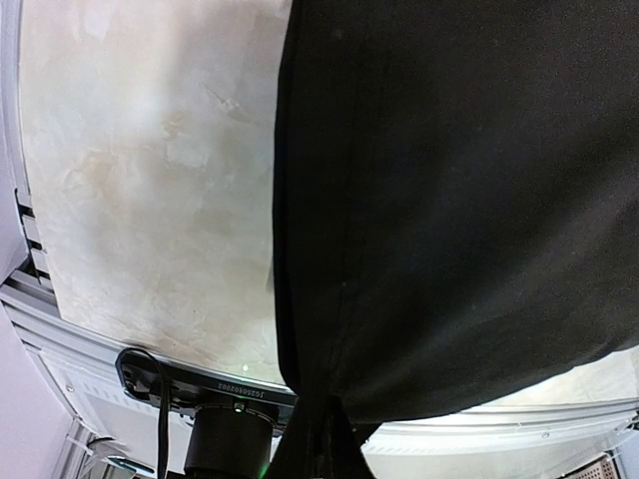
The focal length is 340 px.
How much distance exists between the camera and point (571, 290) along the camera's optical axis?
0.162 meters

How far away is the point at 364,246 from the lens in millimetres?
142

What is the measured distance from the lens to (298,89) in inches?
4.30

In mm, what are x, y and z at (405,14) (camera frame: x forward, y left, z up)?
(92, -29, 71)

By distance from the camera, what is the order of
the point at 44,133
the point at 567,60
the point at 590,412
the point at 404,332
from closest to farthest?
the point at 567,60 → the point at 44,133 → the point at 404,332 → the point at 590,412

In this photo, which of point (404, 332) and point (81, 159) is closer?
point (81, 159)

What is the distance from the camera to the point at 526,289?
6.34 inches

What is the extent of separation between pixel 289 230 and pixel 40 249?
19.0cm

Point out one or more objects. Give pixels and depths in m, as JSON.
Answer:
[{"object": "black cloth", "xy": [449, 200], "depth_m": 0.129}]

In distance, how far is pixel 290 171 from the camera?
0.126 m

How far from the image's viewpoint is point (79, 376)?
0.820ft

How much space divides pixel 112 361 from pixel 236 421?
11.5 cm

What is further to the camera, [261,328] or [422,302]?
[261,328]

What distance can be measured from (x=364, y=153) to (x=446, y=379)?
0.544 feet

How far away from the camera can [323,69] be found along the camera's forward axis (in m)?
0.105

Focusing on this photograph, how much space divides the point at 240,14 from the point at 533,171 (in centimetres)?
12.8

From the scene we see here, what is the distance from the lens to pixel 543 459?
441 millimetres

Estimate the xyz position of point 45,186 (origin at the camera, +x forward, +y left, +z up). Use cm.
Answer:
(13.5, 13.9, 2.5)
